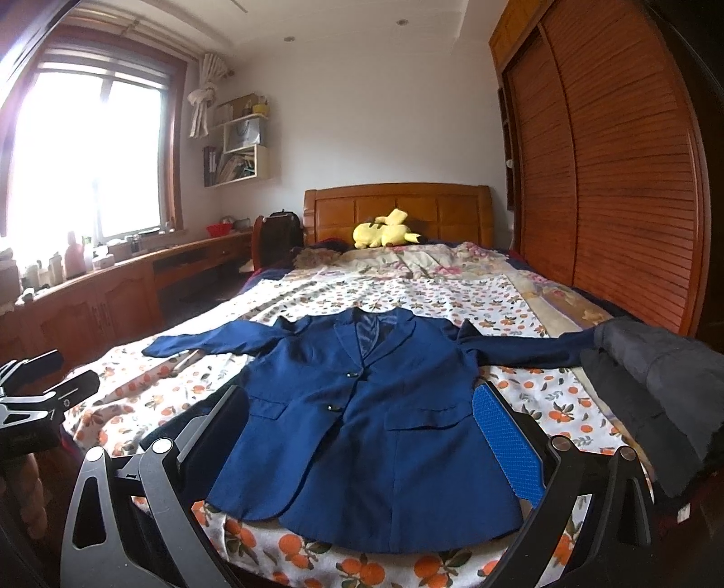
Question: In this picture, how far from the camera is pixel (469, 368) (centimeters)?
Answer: Close to 50.5 centimeters.

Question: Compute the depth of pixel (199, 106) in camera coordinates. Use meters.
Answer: It's roughly 1.509 meters from the lens.

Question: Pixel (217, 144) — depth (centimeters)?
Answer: Pixel (217, 144) sits about 193.3 centimeters away.

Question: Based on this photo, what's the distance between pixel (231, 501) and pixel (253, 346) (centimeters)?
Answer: Just about 43.7 centimeters.

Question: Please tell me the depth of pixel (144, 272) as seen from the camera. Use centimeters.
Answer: Pixel (144, 272) sits about 110.4 centimeters away.

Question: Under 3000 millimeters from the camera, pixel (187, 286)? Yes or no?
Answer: Yes.

